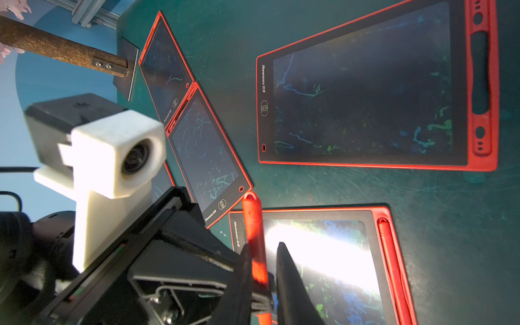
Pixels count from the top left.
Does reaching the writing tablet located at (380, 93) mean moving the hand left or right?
right
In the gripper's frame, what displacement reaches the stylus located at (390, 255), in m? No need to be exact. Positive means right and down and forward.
0.12, 0.07, 0.06
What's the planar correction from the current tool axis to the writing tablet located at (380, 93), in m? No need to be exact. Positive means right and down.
0.11, -0.06
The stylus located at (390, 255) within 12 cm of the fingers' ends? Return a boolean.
false
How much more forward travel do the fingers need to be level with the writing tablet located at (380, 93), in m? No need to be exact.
0.13
